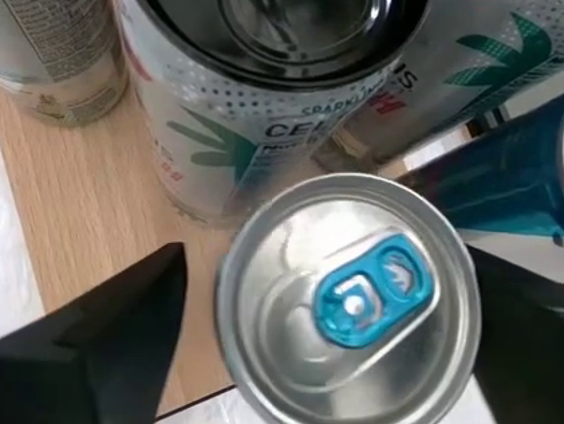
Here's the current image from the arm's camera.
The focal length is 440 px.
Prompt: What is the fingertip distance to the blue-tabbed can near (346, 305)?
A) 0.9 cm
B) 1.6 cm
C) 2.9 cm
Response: C) 2.9 cm

